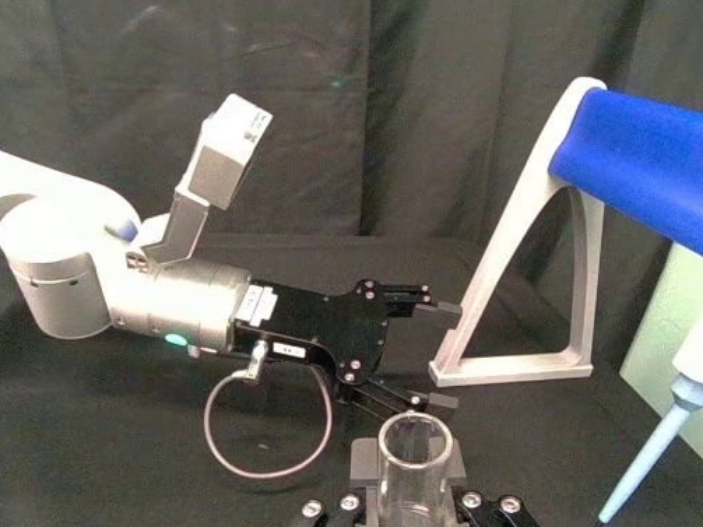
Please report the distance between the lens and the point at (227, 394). Depth: 46.5 centimetres.
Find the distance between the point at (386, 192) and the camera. I'd estimate 81.9 centimetres.
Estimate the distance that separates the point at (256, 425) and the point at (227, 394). Approximately 4.7 centimetres.
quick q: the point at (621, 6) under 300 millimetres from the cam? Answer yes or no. No.
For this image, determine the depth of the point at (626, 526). Estimated at 38.3 centimetres.
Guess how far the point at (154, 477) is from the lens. I'd estimate 38.2 centimetres.
